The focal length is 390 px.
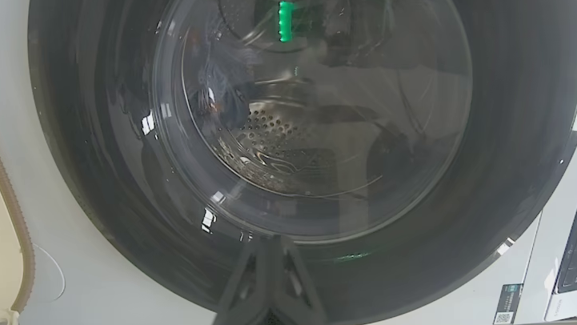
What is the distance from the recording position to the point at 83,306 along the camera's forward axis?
1.683ft

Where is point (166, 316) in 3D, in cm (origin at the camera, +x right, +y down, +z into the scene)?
(-16.5, 21.1, 50.9)

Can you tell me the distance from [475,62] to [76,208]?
0.449 m

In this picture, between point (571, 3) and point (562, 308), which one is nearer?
point (571, 3)

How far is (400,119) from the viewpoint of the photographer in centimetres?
39.2

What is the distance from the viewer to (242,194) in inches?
16.98

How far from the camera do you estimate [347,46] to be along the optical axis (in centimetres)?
37.8

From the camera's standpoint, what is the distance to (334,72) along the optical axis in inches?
15.22

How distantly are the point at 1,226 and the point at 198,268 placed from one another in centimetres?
23.1

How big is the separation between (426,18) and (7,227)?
19.22 inches

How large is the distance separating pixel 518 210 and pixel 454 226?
0.060m

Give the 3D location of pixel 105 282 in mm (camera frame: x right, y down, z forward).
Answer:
(-240, 158, 492)

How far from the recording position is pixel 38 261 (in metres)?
0.487

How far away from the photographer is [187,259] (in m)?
0.415

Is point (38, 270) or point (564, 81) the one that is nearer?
point (564, 81)

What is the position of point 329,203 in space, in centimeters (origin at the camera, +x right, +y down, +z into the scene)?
(4.6, 4.7, 42.9)

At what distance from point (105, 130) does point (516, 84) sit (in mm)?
371

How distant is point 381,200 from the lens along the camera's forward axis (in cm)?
41.4

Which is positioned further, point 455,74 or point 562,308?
point 562,308

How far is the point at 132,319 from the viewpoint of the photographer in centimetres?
51.5

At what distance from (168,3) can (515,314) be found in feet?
1.768
